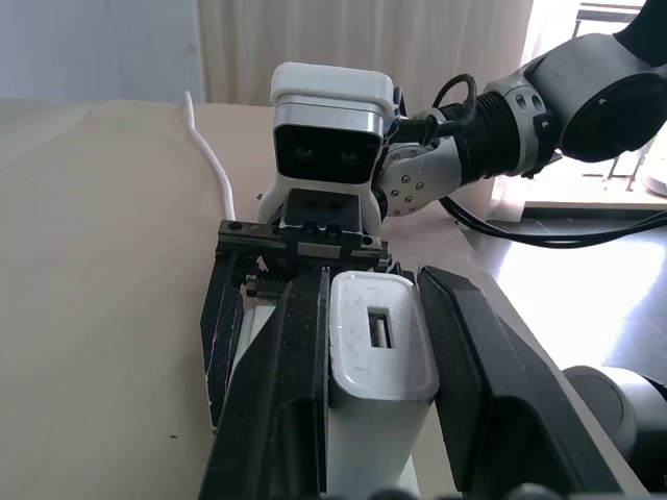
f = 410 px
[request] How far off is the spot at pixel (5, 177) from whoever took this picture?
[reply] Roughly 33.0 cm.
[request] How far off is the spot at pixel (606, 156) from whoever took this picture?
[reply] Roughly 25.8 cm.
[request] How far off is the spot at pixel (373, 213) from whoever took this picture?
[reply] Roughly 20.0 cm.
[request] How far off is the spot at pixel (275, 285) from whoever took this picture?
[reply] Roughly 19.8 cm.
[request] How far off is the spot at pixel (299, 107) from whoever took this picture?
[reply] Roughly 15.0 cm.
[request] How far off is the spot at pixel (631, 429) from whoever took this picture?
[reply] Roughly 28.8 cm.
